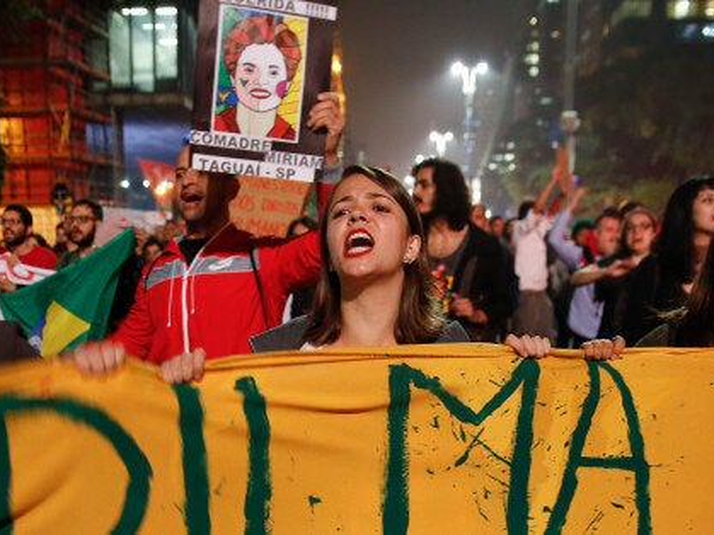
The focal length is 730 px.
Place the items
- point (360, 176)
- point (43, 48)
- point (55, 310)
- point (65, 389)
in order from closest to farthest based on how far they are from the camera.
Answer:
point (65, 389) < point (360, 176) < point (55, 310) < point (43, 48)

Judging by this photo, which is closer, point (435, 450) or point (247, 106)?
point (435, 450)

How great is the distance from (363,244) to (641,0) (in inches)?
3218

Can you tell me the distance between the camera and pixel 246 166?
2824mm

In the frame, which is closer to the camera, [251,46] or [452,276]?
[251,46]

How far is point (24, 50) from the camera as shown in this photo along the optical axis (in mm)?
29228

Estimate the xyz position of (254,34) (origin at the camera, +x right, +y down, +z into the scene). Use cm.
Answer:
(-40, -90, 279)

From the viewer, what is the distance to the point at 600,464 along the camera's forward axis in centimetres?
214

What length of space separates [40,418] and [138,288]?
1.37 meters

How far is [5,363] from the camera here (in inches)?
74.5

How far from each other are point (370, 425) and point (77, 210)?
463 cm

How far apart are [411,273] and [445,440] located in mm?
688

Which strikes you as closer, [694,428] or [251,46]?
[694,428]

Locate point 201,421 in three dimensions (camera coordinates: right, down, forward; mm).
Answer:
(-419, 416, 1938)

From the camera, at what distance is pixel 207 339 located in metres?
2.81

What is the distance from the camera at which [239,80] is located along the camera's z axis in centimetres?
281

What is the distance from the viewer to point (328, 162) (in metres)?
3.03

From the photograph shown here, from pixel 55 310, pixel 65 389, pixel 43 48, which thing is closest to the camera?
pixel 65 389

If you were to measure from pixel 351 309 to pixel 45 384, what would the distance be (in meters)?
1.06

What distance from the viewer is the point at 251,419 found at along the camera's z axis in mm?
1976

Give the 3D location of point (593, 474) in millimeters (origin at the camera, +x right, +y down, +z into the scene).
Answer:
(667, 587, 2136)

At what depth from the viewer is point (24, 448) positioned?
5.70 ft

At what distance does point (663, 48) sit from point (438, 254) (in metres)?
36.1
